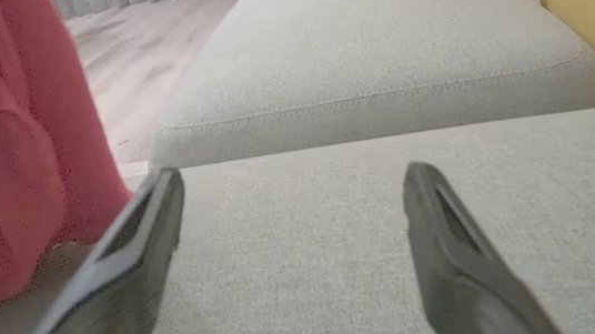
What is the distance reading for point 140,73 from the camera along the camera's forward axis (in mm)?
2167

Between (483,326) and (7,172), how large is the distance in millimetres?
250

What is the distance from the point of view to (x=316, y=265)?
293 millimetres

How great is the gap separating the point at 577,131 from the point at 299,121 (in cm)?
32.0

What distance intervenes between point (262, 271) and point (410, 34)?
18.80 inches

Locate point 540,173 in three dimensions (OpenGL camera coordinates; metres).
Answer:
(0.146, -0.004, -0.334)

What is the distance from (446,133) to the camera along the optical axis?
1.386ft

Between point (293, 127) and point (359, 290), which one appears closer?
point (359, 290)

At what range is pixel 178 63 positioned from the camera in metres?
2.173

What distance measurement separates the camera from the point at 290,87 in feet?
2.156

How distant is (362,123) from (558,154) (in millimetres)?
289

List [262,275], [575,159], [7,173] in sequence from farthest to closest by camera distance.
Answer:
[575,159], [262,275], [7,173]

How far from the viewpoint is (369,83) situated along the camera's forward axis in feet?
2.071

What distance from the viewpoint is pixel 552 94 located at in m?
0.601

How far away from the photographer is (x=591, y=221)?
28.3 cm

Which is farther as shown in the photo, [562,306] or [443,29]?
[443,29]

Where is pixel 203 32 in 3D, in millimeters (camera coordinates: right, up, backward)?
(-451, 646, -2593)

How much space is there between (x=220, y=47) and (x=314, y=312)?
2.135 feet

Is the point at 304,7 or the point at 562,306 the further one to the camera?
the point at 304,7

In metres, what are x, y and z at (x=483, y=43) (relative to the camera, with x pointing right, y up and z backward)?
(0.219, 0.146, -0.644)

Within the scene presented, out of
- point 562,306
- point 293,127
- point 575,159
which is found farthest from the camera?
point 293,127

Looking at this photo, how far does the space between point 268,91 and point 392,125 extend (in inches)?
6.14

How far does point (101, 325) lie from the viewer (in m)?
0.076
